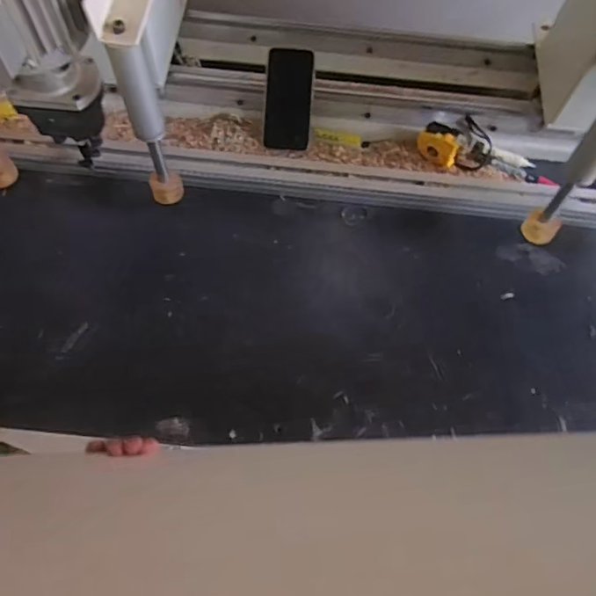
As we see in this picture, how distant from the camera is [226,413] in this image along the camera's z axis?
2.219 feet

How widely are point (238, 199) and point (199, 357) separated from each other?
0.808 feet

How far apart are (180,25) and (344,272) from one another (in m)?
0.487

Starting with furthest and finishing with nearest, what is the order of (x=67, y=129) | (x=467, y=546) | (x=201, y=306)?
1. (x=201, y=306)
2. (x=67, y=129)
3. (x=467, y=546)

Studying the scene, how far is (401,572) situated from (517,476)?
0.537ft

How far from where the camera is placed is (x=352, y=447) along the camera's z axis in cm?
66.1

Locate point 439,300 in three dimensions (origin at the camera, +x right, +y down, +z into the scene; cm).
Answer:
(19.8, 0.3, 75.5)

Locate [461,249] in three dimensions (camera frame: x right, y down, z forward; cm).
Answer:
(23.8, -7.1, 78.7)

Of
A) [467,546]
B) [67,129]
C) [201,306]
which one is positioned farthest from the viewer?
[201,306]

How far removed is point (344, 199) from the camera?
809mm

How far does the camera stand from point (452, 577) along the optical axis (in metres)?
0.571

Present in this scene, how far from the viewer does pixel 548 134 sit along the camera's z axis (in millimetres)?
826

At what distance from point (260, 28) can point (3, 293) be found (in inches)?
23.14

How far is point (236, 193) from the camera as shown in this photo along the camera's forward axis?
31.71 inches

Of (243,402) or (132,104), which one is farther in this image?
(243,402)

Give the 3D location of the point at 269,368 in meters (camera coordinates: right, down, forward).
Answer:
(-0.037, 0.093, 0.707)

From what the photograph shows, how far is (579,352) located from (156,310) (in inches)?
22.74

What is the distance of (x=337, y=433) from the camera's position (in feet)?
2.218

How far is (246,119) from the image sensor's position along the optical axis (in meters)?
0.842

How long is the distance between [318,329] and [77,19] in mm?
445

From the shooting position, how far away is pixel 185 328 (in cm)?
72.3

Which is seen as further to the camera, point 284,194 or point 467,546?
point 284,194

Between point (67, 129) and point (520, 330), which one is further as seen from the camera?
point (520, 330)
